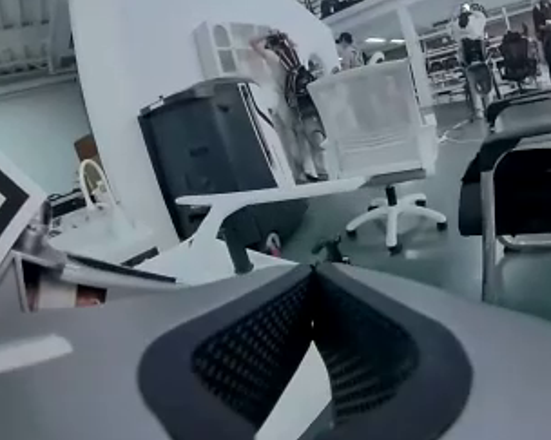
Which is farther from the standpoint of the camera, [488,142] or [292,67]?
[292,67]

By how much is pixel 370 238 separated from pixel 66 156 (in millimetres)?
4719

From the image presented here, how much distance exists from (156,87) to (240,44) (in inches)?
44.21

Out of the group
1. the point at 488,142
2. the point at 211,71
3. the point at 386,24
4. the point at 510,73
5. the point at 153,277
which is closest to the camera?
the point at 153,277

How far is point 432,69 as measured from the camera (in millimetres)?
4414

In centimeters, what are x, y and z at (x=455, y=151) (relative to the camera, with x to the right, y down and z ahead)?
(167.7, -55.4, 216.1)

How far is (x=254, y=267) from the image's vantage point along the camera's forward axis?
0.674 metres

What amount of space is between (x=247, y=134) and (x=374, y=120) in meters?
0.742

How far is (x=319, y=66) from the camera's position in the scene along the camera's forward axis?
150.76 inches

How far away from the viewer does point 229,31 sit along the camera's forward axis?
250.1 centimetres

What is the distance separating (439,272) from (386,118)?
2.248 ft

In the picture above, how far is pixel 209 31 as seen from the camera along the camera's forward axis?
2.329m

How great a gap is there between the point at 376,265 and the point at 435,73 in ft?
17.098

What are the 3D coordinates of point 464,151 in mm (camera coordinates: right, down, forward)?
(1723, -534, 2085)

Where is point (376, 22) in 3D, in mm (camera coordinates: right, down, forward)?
(2139, -4145, 4523)

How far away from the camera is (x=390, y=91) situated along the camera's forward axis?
3.057 ft

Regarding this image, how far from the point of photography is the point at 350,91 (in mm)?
990

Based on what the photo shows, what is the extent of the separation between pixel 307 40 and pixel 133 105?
10.867 ft

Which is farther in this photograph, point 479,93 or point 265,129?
point 479,93

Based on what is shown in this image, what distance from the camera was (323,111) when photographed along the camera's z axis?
1116mm

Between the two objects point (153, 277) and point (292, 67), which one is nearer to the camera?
point (153, 277)

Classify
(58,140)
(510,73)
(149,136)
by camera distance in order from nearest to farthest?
(149,136)
(510,73)
(58,140)

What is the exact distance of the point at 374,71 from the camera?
0.884 meters
